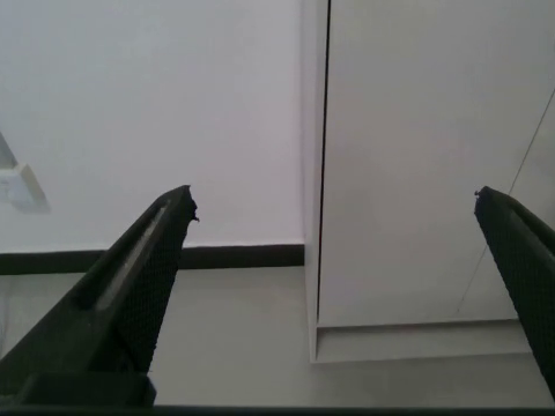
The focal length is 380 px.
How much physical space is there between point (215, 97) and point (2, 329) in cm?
55.8

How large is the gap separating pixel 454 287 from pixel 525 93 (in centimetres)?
27.1

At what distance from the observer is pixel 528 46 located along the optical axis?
0.946ft

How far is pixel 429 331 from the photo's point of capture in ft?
2.070

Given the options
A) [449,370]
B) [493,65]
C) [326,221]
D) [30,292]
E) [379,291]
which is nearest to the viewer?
[493,65]

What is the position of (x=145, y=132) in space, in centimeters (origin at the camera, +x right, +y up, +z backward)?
(-20.1, 11.5, -58.2)

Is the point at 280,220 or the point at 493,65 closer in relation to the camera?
the point at 493,65

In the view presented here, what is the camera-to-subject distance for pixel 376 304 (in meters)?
0.501

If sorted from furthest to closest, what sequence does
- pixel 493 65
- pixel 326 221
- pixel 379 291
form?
pixel 379 291, pixel 326 221, pixel 493 65

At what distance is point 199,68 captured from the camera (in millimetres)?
526

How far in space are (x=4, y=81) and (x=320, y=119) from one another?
1.557 feet

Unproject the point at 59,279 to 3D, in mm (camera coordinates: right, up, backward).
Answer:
(-421, -138, -745)

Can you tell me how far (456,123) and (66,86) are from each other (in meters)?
0.512

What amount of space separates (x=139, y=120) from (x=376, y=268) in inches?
15.89

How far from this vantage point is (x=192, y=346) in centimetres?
64.3

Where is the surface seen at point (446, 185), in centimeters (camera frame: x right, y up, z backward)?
(17.4, 2.3, -37.3)

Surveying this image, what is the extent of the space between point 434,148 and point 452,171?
0.124 ft

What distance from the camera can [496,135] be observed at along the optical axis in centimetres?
33.8

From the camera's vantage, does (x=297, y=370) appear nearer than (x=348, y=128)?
No

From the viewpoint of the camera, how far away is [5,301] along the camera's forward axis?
719 mm

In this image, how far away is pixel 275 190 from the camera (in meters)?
0.647

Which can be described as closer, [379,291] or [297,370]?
[379,291]

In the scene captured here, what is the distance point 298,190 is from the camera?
644 millimetres
